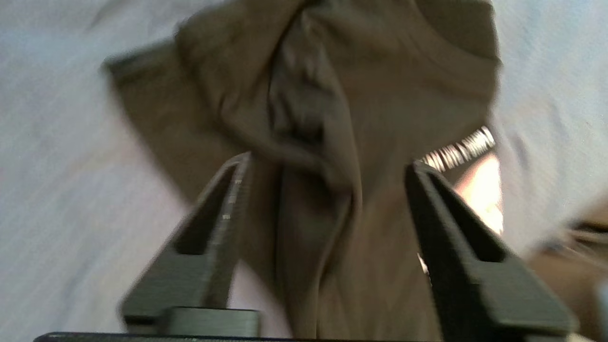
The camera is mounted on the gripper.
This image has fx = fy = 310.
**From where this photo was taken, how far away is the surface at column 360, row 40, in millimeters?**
198

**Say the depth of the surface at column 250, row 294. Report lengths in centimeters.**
18.8

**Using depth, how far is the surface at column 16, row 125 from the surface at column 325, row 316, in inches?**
6.8

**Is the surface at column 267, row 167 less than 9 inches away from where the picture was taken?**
yes

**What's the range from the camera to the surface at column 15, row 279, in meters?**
0.149

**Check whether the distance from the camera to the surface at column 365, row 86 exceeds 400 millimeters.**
no

